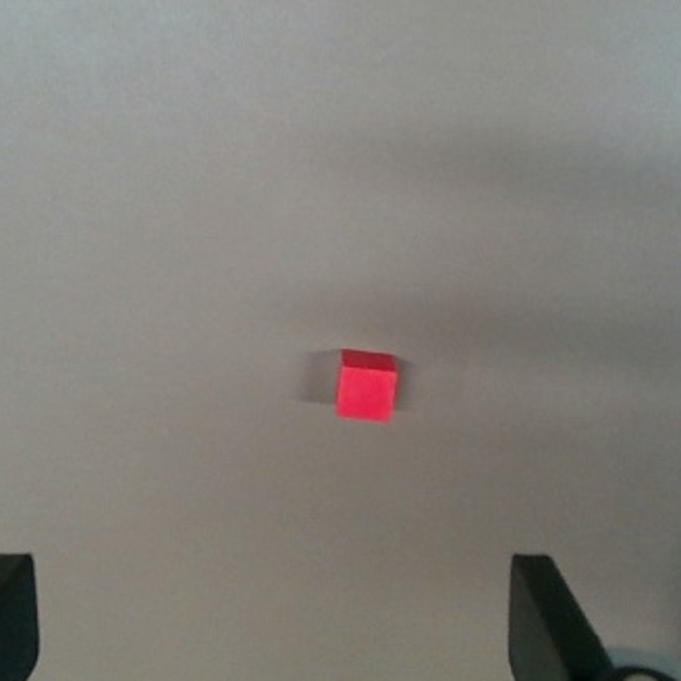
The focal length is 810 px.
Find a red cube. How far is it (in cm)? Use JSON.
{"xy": [368, 376], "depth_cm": 51.5}
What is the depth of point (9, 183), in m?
0.510
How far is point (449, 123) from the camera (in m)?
0.498
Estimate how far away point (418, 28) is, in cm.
48.2
